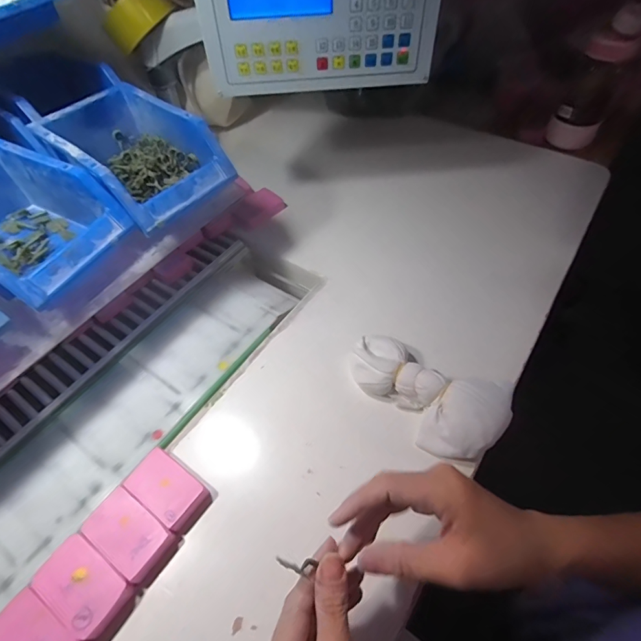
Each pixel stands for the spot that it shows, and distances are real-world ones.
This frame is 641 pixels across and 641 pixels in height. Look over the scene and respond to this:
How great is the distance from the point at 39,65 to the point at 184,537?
644 mm

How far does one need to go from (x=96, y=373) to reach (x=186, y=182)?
0.236 meters

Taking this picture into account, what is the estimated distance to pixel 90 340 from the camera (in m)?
0.486

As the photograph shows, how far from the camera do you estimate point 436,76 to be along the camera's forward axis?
0.702 metres

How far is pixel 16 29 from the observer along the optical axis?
40.4 centimetres

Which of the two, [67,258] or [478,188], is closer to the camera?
[67,258]

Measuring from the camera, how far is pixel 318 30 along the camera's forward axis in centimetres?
42.8

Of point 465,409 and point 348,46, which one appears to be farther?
point 348,46

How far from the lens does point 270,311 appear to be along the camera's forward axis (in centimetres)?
49.5

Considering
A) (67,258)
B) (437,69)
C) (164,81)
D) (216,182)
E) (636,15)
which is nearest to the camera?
(67,258)

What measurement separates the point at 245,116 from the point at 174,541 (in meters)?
0.693

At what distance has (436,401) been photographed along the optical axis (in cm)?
38.4

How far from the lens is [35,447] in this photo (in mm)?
406

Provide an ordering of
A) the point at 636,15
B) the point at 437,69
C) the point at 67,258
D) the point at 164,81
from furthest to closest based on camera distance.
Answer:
1. the point at 437,69
2. the point at 164,81
3. the point at 636,15
4. the point at 67,258

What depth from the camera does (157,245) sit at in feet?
1.390

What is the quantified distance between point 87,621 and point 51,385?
0.811 ft

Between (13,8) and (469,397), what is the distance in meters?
0.562

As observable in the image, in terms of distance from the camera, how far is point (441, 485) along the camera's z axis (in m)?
0.263

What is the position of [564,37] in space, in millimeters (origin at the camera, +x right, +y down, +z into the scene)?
(411, -475, 679)

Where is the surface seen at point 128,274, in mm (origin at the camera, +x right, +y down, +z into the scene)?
(-190, -46, 401)

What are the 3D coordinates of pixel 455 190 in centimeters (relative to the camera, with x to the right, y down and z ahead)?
(20.4, -19.7, 61.0)

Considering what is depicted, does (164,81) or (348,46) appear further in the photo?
(164,81)

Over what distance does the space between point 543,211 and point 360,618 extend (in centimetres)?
55.5
